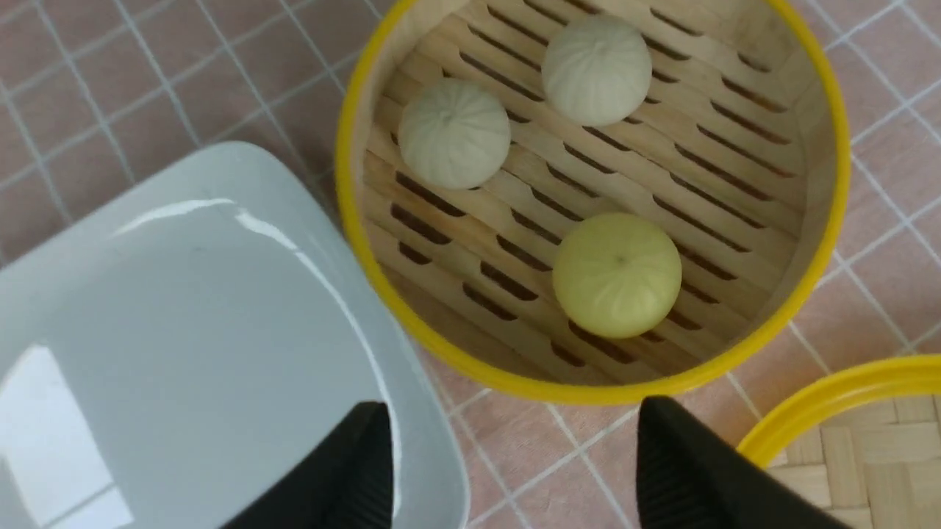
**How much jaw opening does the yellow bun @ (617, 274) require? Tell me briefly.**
Measured across, the yellow bun @ (617, 274) comes to 2.1in.

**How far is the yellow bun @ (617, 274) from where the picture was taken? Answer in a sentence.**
By my estimate, the yellow bun @ (617, 274) is 10.5in from the camera.

